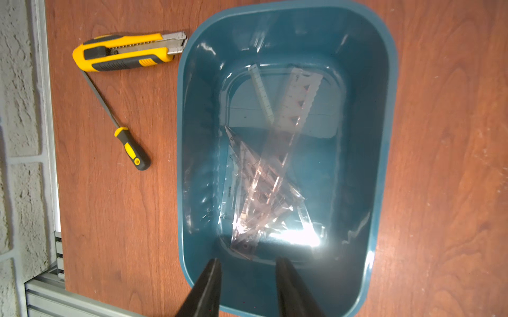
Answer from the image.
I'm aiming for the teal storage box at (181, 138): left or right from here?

Left.

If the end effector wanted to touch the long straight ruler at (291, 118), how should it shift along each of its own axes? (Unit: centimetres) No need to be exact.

5 centimetres right, 4 centimetres up, 14 centimetres forward.

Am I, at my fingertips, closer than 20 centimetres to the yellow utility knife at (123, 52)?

No.

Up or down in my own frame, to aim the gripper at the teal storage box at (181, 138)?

Up.

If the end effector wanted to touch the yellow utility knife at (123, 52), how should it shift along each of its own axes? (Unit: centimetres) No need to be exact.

16 centimetres left, 10 centimetres up, 19 centimetres forward.

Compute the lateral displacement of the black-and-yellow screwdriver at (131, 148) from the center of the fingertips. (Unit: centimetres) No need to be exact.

16 centimetres left.

